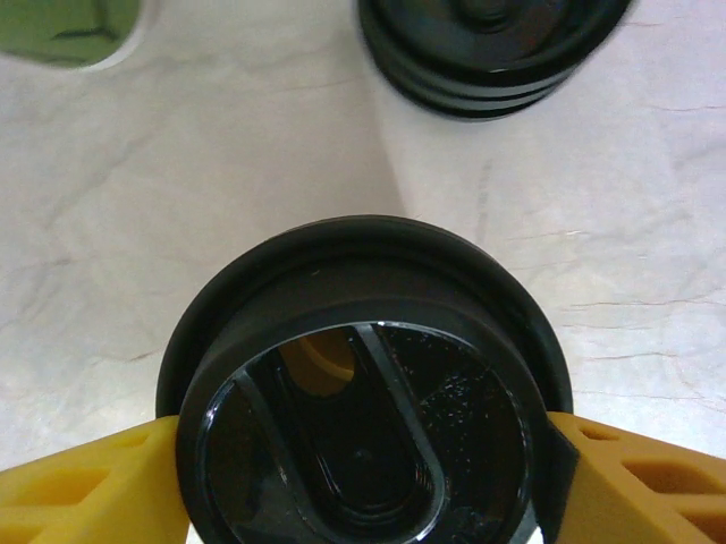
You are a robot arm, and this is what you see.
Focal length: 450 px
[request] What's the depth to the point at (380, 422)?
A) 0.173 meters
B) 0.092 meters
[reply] B
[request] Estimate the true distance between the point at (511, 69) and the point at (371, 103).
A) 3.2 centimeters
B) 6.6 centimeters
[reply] B
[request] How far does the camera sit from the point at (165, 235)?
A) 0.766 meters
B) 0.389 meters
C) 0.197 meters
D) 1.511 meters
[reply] C
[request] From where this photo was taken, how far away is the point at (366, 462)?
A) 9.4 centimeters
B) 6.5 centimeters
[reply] A
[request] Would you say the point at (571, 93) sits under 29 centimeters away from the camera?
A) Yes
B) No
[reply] A
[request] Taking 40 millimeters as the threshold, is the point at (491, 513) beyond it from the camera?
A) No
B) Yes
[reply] B
